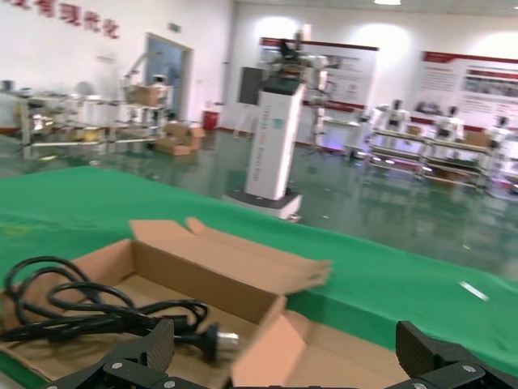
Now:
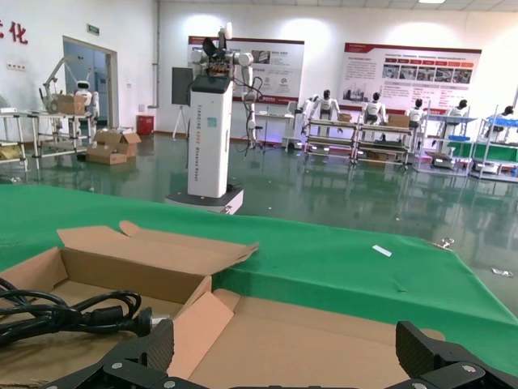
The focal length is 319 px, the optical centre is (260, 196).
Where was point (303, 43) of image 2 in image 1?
[378, 49]
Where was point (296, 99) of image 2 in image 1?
[362, 107]
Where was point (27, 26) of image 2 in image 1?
[119, 22]
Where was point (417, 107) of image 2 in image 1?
[499, 125]
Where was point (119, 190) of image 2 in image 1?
[179, 180]
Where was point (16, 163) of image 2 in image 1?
[95, 146]
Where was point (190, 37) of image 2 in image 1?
[262, 38]
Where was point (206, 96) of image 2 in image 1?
[276, 97]
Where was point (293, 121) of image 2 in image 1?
[357, 129]
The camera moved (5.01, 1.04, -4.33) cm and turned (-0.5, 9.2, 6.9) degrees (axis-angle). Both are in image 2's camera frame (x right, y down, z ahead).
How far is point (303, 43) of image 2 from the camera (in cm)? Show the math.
Same point in image 1: (378, 49)
Lens distortion: small
Corrected for the turn = (378, 49) rotated by (0.5, -9.2, -6.9) degrees = (305, 42)
Shift in x = 305 - 303 = 2 px, too small to triangulate
Estimated depth ≈ 608.6 cm
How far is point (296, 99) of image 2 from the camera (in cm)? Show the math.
Same point in image 1: (362, 107)
Lens distortion: small
Corrected for the turn = (362, 107) rotated by (0.5, -9.2, -6.9) degrees = (297, 99)
Shift in x = 297 - 296 = 1 px, too small to triangulate
Estimated depth ≈ 633.2 cm
